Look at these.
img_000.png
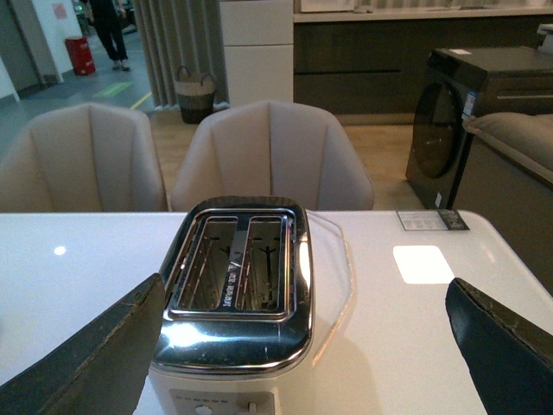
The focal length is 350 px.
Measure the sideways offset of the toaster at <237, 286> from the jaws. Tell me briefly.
Roughly 4.6cm left.
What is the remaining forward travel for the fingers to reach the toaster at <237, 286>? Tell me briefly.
17.6cm ahead.
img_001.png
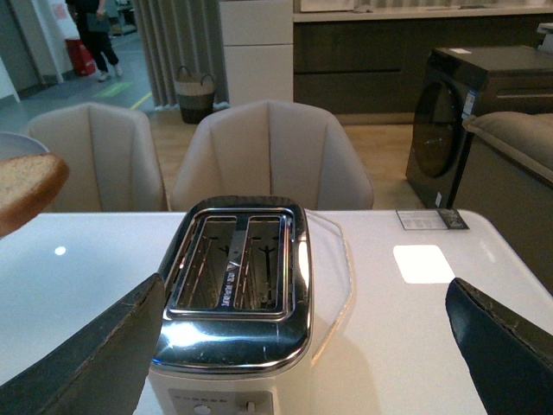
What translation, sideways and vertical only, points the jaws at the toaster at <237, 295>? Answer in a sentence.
It needs 4.5cm left and 16.2cm down.
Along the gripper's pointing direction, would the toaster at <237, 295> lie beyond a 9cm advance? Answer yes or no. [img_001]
Yes
